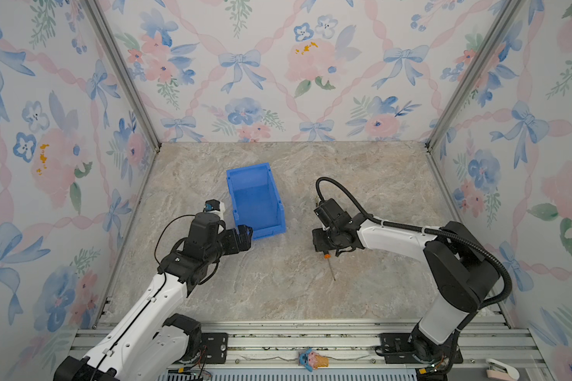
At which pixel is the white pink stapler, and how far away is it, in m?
(496, 369), 0.709 m
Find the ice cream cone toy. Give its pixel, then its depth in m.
(312, 360), 0.711 m
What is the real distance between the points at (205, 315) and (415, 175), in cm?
89.5
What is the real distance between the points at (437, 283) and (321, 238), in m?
0.37
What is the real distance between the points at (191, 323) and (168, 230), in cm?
22.7
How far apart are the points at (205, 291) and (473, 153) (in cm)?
100.3
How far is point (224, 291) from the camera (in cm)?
85.2
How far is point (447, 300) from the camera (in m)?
0.51
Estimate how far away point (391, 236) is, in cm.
58.3
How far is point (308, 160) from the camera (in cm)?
117.6
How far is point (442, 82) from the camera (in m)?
1.03
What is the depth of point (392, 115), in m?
1.15
